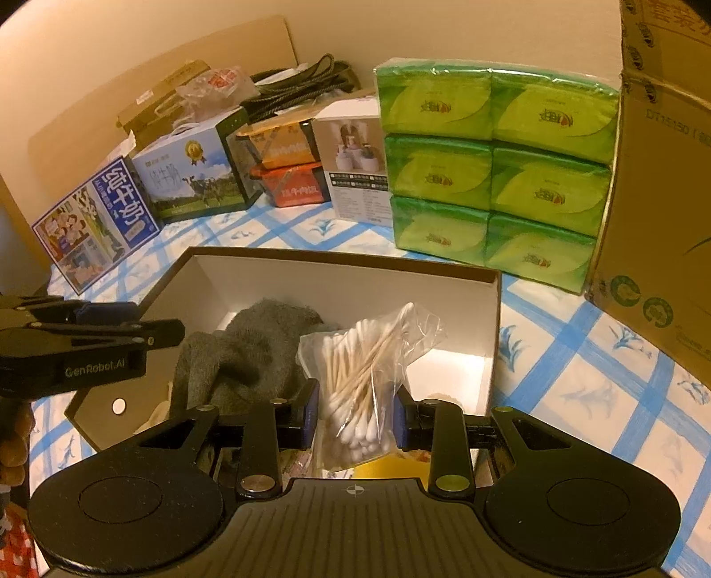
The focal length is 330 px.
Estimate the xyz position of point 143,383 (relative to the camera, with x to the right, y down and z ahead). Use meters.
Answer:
(-0.237, 0.086, 0.312)

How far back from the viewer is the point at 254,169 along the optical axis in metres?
0.581

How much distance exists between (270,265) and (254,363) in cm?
10.0

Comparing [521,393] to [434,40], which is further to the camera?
[434,40]

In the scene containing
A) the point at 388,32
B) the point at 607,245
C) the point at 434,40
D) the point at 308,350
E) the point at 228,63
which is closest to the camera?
the point at 308,350

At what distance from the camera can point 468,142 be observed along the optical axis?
0.309m

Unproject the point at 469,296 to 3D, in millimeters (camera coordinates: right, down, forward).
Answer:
(93, -8, 260)

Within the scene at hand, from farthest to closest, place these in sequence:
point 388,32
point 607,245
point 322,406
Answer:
point 388,32 → point 607,245 → point 322,406

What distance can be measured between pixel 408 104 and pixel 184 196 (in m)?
0.561

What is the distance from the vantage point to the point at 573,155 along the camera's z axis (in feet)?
0.815

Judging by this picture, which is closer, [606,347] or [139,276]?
[606,347]

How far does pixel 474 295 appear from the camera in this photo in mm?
256

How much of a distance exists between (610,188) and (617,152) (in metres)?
0.040

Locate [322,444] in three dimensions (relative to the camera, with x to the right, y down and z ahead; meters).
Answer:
(-0.013, 0.056, 0.126)

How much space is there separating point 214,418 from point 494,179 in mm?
347

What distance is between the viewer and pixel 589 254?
11.77 inches

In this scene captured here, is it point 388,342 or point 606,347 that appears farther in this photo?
point 606,347

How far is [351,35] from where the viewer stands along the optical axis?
3.184ft

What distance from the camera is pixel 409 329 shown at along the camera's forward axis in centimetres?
14.7

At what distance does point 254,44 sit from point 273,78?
0.387 metres

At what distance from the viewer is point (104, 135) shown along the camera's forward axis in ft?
3.128

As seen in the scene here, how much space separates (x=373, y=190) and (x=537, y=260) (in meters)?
0.248

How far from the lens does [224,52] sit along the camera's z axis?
1.093 metres
